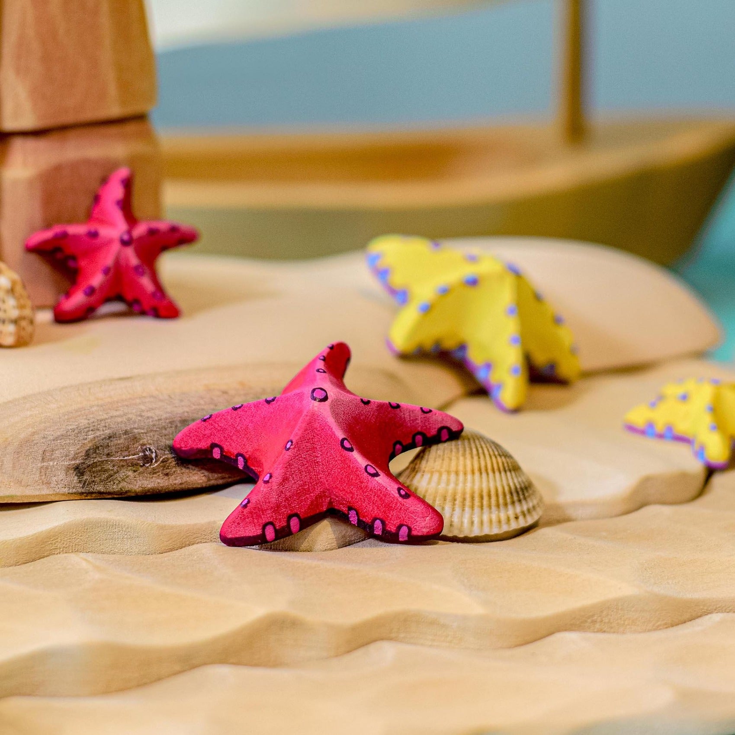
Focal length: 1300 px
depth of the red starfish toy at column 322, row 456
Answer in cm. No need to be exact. 27 centimetres
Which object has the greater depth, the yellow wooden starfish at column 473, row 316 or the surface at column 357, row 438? the yellow wooden starfish at column 473, row 316
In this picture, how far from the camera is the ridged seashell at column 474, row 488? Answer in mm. 276 millimetres
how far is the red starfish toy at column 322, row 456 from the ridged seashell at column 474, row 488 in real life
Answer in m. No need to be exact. 0.03 metres
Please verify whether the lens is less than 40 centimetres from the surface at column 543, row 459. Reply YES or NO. YES
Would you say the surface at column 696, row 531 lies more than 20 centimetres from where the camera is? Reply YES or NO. YES
